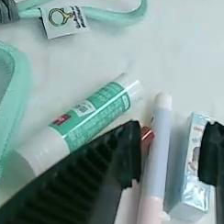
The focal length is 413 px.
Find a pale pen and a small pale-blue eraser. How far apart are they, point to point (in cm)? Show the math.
Pale pen: at (152, 187), depth: about 21.6 cm
Small pale-blue eraser: at (187, 168), depth: about 21.9 cm
Difference in the image plane: about 2.1 cm
Depth difference = 21.9 - 21.6 = 0.3 cm
Straight-line distance = sqrt(difference in the image plane^2 + depth difference^2) = sqrt(2.1^2 + 0.3^2) = 2.1 cm
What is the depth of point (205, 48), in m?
0.317
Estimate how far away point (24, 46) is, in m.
0.262
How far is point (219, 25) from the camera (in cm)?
34.1
